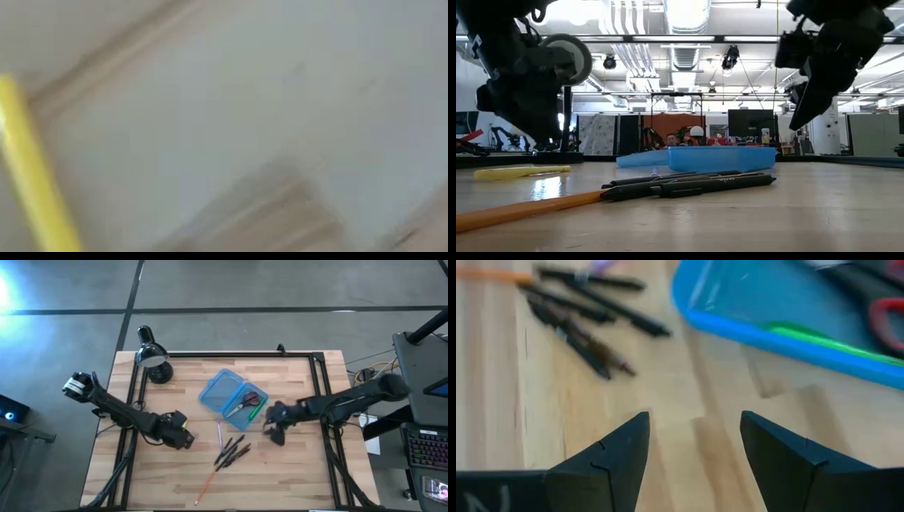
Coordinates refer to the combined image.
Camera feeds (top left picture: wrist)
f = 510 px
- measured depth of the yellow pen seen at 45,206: 133 millimeters
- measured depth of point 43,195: 134 millimeters
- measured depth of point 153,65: 157 millimeters
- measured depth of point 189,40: 162 millimeters
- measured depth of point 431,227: 175 millimeters
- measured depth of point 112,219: 144 millimeters
